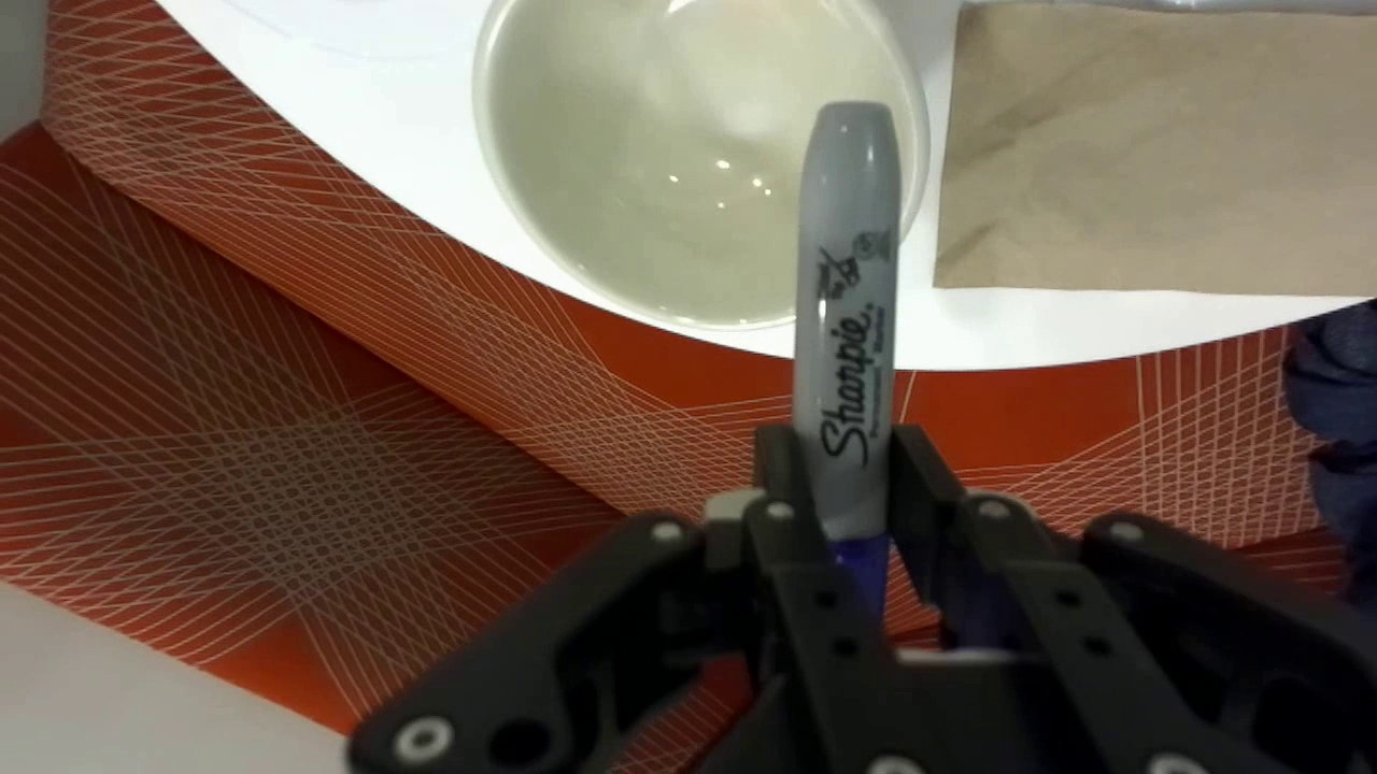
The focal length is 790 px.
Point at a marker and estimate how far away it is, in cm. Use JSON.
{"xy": [848, 197], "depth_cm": 14.9}
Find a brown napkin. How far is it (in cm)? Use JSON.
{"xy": [1164, 132], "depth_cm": 24.2}
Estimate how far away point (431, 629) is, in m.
0.846
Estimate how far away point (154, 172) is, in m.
0.750
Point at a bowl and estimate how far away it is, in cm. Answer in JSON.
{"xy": [648, 98], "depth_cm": 26.3}
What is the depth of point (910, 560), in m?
0.150
